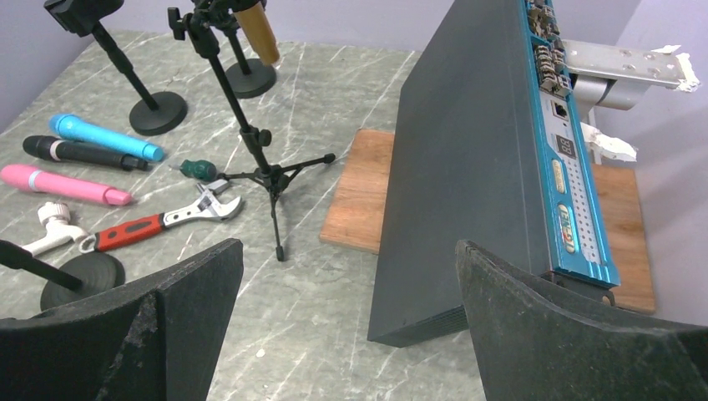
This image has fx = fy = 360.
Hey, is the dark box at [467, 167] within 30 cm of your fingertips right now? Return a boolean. true
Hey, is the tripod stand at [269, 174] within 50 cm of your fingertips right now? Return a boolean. true
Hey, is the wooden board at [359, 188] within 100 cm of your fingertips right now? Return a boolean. true
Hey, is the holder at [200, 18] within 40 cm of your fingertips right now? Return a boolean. true
